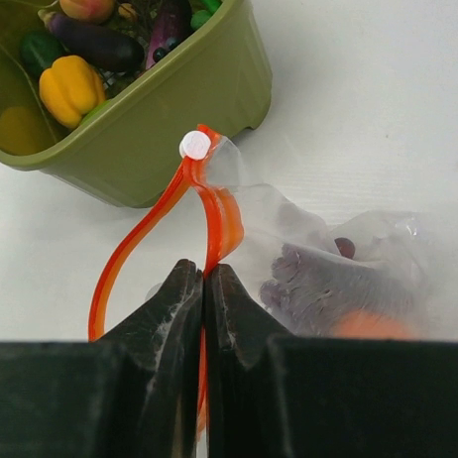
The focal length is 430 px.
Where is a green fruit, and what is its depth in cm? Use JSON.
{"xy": [40, 51], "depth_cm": 55.7}
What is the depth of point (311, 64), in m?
0.47
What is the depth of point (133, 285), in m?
0.47
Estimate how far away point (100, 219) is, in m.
0.52
